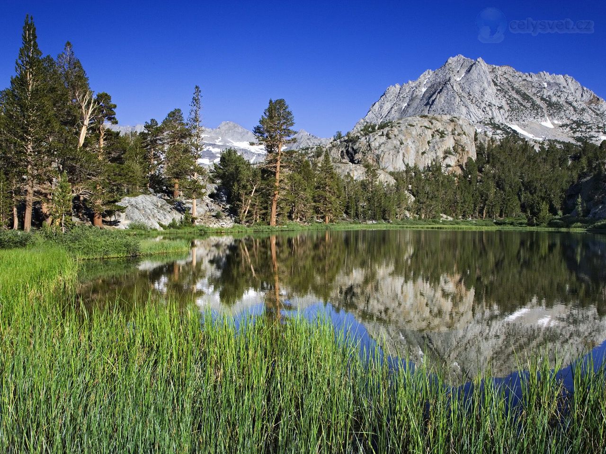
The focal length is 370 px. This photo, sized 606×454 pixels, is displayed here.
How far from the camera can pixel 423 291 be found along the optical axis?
51.1 ft

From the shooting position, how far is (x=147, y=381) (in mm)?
4629

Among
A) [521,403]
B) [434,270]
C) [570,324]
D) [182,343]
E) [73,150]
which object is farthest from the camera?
[73,150]

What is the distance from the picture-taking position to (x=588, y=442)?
399 cm

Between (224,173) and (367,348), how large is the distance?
66036 mm

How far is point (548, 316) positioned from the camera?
38.2ft

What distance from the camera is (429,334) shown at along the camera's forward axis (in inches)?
391

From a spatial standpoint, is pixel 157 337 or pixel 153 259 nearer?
pixel 157 337

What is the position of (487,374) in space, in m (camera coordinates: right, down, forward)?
(2.29, 1.84, 4.56)

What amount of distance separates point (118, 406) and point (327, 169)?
254 ft

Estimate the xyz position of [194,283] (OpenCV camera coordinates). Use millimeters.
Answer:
(-4810, 2516, 16312)

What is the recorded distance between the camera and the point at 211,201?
63469 mm

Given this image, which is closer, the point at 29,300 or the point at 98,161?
the point at 29,300

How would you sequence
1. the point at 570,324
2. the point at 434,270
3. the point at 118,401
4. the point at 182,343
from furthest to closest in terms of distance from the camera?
the point at 434,270, the point at 570,324, the point at 182,343, the point at 118,401

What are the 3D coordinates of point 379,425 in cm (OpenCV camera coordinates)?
(100, 260, 479)

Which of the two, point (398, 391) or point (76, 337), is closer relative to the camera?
point (398, 391)

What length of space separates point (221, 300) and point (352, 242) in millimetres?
27501

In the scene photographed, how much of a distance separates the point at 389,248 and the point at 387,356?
85.6 ft

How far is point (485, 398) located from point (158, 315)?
6.03 meters

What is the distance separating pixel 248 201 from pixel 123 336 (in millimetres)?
54252

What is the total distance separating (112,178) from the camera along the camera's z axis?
38.6m

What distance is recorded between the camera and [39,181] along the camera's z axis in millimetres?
33062

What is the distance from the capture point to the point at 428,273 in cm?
2022
